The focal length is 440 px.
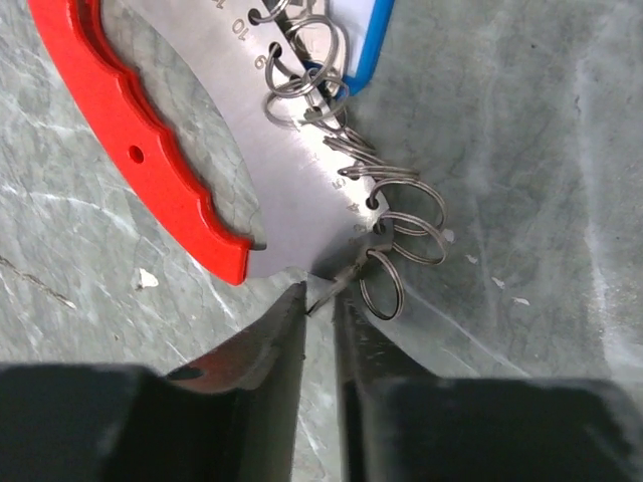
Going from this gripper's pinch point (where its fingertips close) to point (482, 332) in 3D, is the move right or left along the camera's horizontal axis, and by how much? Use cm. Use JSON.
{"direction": "right", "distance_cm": 5.2}

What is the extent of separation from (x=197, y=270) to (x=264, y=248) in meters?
0.038

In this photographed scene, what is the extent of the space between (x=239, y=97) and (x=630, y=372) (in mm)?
143

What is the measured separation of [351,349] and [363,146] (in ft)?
0.204

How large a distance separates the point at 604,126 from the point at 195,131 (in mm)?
123

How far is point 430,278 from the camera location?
5.36 inches

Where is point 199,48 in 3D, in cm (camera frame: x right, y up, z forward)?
(-3.8, 6.0, 13.7)

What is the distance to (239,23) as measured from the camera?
127 millimetres

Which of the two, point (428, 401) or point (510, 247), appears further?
point (510, 247)

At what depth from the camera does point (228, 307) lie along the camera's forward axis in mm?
182

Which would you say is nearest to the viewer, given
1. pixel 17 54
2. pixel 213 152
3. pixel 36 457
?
pixel 36 457

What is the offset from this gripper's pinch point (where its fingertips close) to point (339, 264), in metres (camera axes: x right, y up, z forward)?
(0.006, 0.010, -0.001)

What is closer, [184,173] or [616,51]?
[616,51]

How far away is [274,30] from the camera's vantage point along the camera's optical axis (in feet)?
0.401

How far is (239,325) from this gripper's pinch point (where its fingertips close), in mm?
52

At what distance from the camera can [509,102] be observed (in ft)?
0.350

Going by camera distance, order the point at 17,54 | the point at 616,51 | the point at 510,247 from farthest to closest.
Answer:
the point at 17,54, the point at 510,247, the point at 616,51

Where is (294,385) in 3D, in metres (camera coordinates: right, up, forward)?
(-0.007, -0.038, 0.114)

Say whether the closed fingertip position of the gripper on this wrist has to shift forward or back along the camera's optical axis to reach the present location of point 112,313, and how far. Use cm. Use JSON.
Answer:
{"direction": "forward", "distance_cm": 7.2}

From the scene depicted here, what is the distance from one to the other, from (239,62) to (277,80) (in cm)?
1.4

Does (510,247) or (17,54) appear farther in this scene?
(17,54)

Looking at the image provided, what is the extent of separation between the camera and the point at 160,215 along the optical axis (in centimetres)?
16.8

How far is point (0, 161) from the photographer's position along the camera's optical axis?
20.8 centimetres

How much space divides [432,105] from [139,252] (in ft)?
0.460

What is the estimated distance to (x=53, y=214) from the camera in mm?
208

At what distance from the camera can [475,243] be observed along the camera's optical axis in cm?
12.5

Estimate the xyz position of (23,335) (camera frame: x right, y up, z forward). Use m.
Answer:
(-0.185, -0.059, 0.274)
